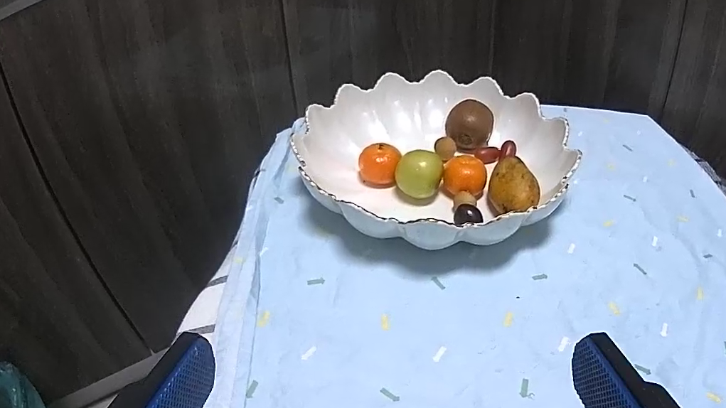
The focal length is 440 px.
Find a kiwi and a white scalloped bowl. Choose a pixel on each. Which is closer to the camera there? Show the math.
Kiwi: pixel (471, 121), depth ≈ 47.7 cm
White scalloped bowl: pixel (404, 114), depth ≈ 52.7 cm
Comparison: 47.7 < 52.7
Answer: kiwi
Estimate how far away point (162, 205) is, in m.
0.595
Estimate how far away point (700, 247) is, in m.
0.372
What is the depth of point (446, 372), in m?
0.295
